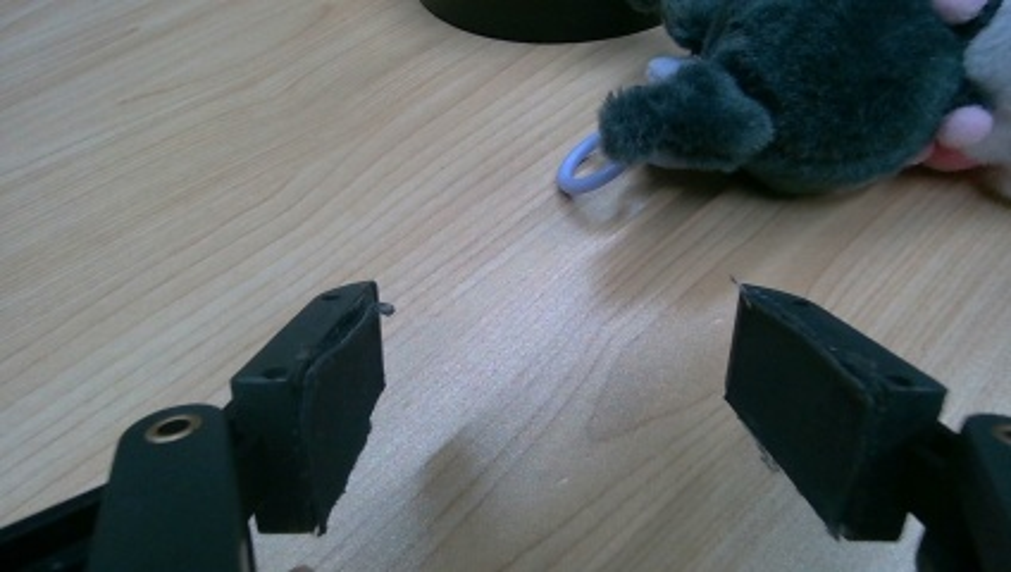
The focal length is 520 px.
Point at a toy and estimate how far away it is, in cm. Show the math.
Location: (809, 101)
Opposite edges: (609, 96), (966, 96)
Apparent size = 966 - 609 = 357 px
True size: about 8.7 cm
Distance from the camera = focal length * true size / apparent size = 520 * 8.7 / 357 = 12.7 cm
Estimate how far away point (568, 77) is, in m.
0.192
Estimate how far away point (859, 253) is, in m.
0.138
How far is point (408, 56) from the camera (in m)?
0.209
